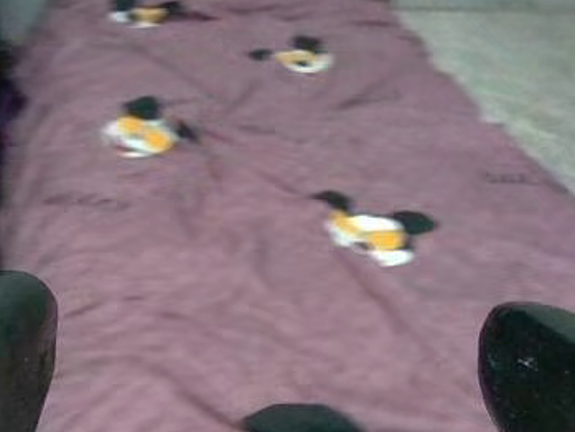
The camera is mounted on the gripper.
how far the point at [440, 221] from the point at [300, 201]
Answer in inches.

About 6.2 inches.

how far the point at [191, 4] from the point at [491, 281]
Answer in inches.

About 30.9 inches.

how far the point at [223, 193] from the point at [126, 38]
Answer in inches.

About 18.1 inches.

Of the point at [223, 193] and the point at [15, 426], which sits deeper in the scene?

The point at [223, 193].

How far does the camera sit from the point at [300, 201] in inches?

About 30.5 inches.

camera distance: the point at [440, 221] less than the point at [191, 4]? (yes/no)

Yes.

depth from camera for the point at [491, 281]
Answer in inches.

About 27.1 inches.

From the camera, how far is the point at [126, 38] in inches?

About 43.2 inches.

